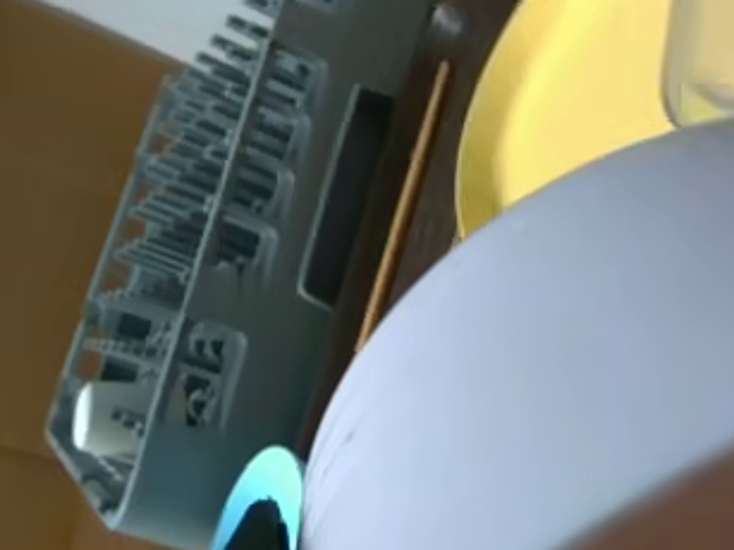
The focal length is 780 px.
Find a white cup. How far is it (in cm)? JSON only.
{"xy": [111, 402], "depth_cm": 64.4}
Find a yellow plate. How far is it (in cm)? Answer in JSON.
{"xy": [567, 104], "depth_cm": 34.4}
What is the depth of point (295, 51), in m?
0.51
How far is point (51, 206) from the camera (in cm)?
109.0
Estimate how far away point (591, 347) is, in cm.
6.9
